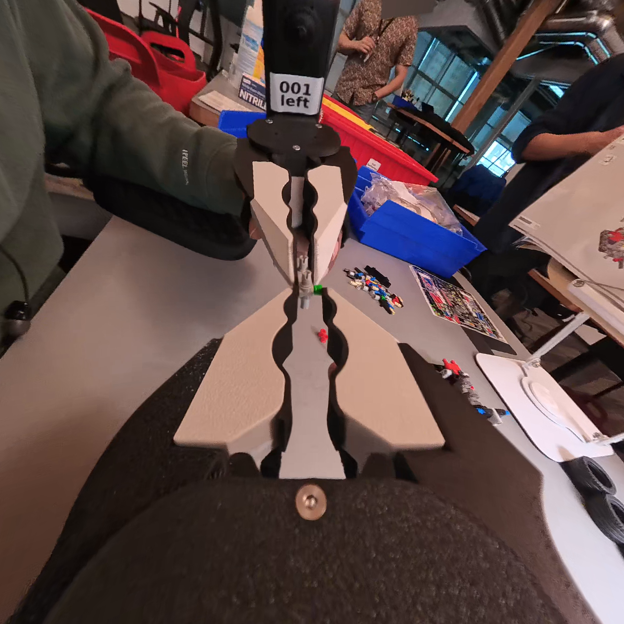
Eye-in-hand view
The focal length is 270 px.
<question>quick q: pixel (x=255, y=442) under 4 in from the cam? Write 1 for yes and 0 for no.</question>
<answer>1</answer>
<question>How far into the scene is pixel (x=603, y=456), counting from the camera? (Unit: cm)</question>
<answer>About 40.5 cm</answer>
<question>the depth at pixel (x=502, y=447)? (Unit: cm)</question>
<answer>About 6.2 cm</answer>
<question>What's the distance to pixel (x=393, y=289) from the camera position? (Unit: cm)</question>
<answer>About 48.5 cm</answer>
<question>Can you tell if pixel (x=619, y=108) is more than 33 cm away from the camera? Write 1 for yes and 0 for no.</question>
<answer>1</answer>
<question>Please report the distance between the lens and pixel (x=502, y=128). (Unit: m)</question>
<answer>About 4.658 m</answer>
